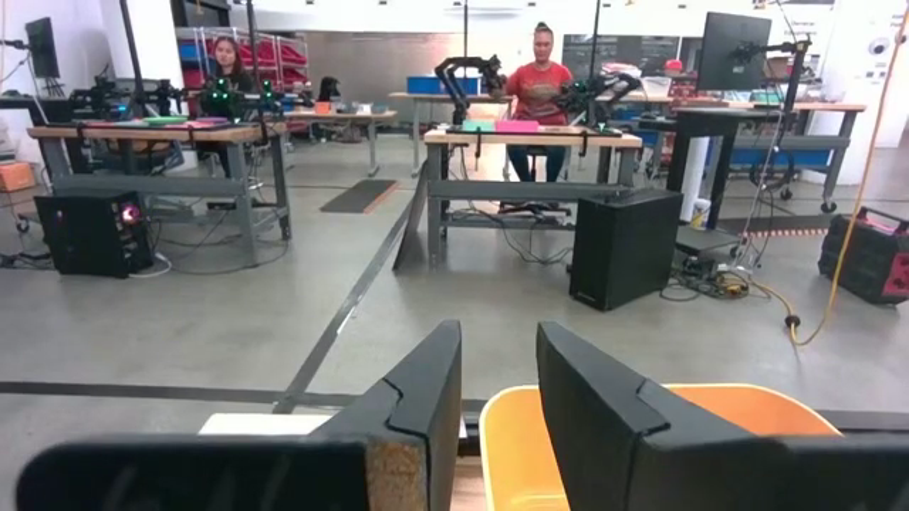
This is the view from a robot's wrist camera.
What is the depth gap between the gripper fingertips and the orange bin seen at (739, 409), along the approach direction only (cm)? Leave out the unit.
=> 14.8
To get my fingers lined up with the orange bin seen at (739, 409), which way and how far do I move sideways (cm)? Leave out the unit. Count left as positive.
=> -17.1
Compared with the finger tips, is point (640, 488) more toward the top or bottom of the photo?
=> bottom
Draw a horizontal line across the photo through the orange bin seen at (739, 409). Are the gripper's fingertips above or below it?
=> above
